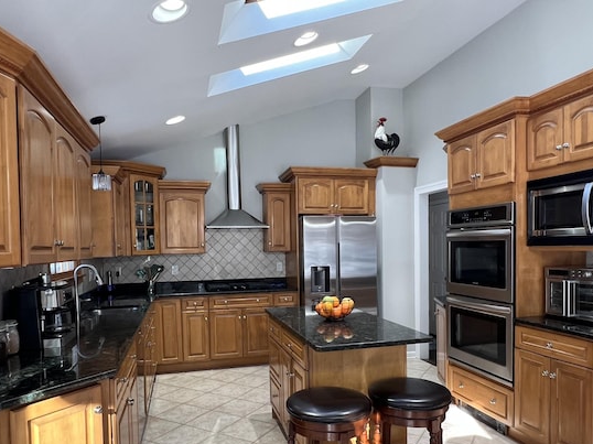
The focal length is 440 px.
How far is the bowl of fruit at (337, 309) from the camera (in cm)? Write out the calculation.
Edge pixels: (314, 307), (354, 307)
True size: about 26.3 cm
Apparent size = 354 - 314 = 40 px
Distance = focal length * true size / apparent size = 440 * 26.3 / 40 = 289.3 cm
